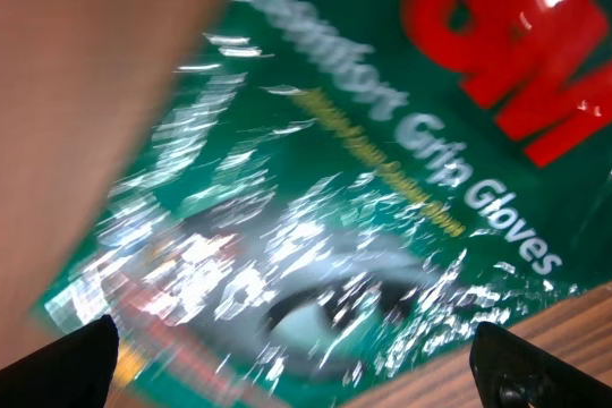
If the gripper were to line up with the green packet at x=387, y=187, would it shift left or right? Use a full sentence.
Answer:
Aligning the TCP with the green packet at x=387, y=187 requires a shift to the right.
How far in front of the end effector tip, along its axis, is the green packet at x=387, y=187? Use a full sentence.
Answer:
The remaining forward travel before the fingers are even with the green packet at x=387, y=187 is 43 mm.
